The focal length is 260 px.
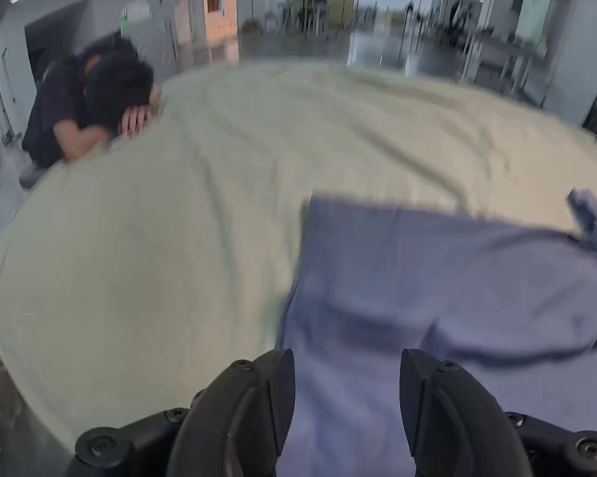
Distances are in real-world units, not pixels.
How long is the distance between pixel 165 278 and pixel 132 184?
0.226m

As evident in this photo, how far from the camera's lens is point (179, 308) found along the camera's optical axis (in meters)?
0.236

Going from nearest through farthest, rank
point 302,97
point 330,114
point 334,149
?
point 334,149 < point 330,114 < point 302,97

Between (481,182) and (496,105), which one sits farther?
(496,105)

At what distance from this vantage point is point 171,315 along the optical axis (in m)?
0.232

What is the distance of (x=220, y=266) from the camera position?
264 millimetres

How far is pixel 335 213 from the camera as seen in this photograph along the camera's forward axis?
0.299m

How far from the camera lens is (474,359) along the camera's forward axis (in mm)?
175

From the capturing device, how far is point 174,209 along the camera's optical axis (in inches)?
12.88

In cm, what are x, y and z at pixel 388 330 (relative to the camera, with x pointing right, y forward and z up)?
(7.6, 20.4, -8.0)

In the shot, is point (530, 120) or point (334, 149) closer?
point (334, 149)

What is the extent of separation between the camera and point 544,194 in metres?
0.311

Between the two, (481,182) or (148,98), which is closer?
(481,182)

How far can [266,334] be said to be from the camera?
21.5 centimetres

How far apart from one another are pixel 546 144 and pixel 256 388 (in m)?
0.829

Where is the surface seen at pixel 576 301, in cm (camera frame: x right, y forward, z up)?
(33.6, 18.3, -8.1)

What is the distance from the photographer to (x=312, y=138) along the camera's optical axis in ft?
1.365

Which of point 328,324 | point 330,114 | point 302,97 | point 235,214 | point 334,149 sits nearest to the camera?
point 328,324

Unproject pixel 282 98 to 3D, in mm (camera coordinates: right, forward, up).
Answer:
(-50, 555, 326)

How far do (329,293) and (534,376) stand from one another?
221 mm

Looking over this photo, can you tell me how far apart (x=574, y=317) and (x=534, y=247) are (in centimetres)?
11.1

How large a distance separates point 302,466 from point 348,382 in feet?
0.253

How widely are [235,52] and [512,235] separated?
16.803ft
